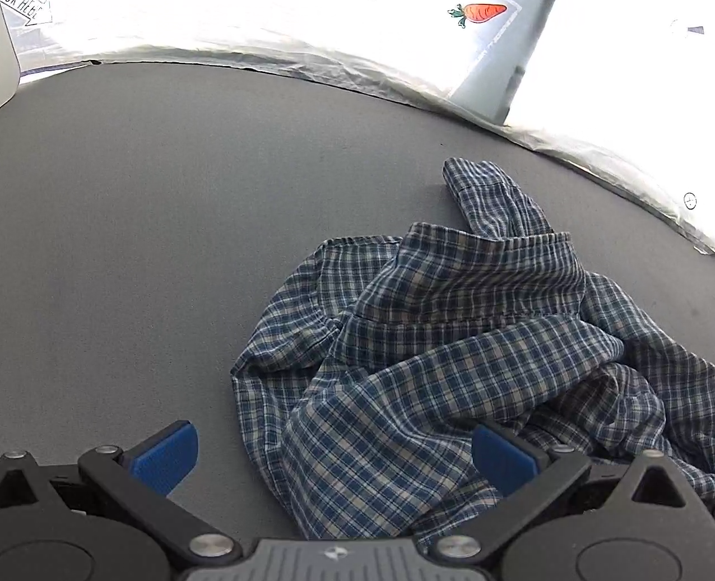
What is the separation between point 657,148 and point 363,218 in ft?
1.502

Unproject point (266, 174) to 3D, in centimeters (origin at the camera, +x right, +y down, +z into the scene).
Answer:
(-9.2, -12.0, 41.6)

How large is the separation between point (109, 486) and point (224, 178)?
37.6 centimetres

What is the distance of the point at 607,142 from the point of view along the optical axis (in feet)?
1.641

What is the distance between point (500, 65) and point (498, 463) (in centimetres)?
51.5

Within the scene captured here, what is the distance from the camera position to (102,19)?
48.2cm

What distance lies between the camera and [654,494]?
69mm

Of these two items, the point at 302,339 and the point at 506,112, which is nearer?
the point at 302,339

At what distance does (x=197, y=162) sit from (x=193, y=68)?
253mm

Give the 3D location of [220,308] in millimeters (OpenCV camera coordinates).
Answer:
(-106, 13, 315)

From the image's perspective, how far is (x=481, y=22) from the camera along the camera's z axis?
432mm

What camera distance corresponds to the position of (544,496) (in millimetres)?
71

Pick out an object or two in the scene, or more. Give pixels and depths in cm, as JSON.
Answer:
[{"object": "printed white sheet", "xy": [278, 1], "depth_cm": 47.2}]

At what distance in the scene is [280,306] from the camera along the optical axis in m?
0.318

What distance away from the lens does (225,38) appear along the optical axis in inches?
20.64

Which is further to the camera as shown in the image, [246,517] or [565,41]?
[565,41]

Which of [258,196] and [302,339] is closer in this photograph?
[302,339]

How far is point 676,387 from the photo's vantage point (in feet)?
1.012
